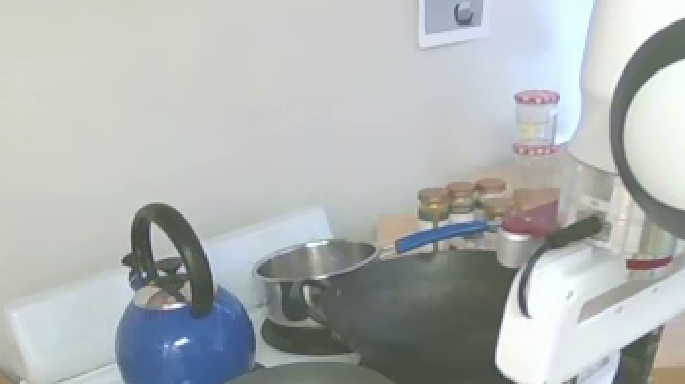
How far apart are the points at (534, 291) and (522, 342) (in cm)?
3.3
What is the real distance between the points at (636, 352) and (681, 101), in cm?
28.5
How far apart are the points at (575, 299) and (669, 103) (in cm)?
15.4
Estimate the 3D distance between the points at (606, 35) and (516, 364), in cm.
19.5
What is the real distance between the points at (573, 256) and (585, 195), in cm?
4.0
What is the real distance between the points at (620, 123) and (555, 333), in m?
0.14
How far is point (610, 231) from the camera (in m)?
0.48
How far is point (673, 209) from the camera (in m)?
0.36
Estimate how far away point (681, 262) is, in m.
0.55
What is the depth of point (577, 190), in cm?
48.6
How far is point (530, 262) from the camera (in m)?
0.45
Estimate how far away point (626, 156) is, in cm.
36.8
